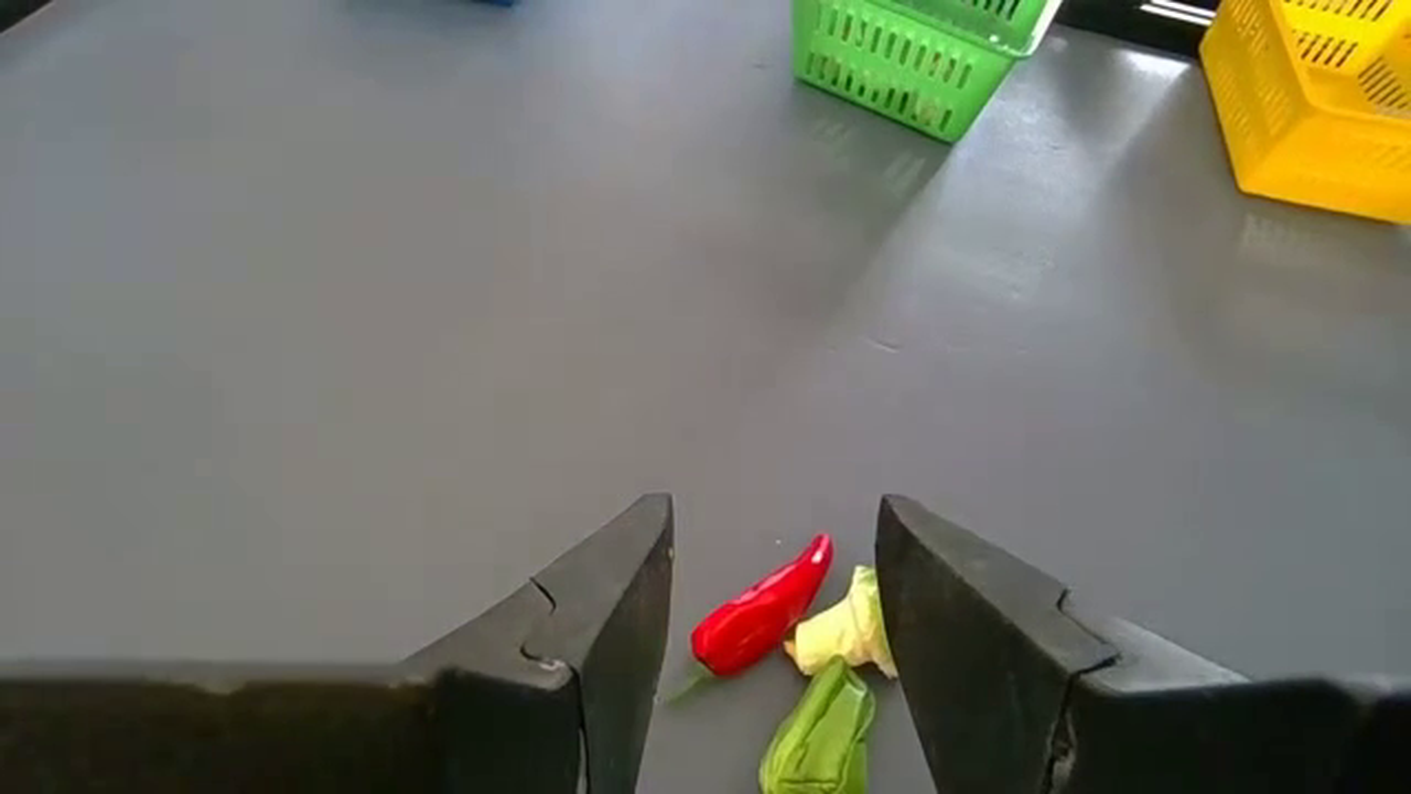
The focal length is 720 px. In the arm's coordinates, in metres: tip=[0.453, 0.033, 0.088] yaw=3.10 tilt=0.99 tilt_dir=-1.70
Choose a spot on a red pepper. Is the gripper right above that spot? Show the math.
Red pepper: pixel (761, 612)
Going straight down, the gripper lands at: (706, 694)
Error right in the image ≈ 0.012 m
Error up in the image ≈ 0.017 m
Image right, in the arm's axes = (cos(yaw), sin(yaw)) = (cos(3.10), sin(3.10)) = (-0.999, 0.042)
Image up, in the arm's axes = (-sin(yaw), cos(yaw)) = (-0.042, -0.999)
Move = error right × image right + error up × image up = 0.012 × (-0.999, 0.042) + 0.017 × (-0.042, -0.999) = (-0.013, -0.016) m
Target = tip + move = (0.453, 0.033) + (-0.013, -0.016) = (0.440, 0.017) m
Distance to move = √((-0.013)² + (-0.016)²) = 0.021 m
Lined up (within 0.02 m)? 0.021 ≥ 0.02, so no
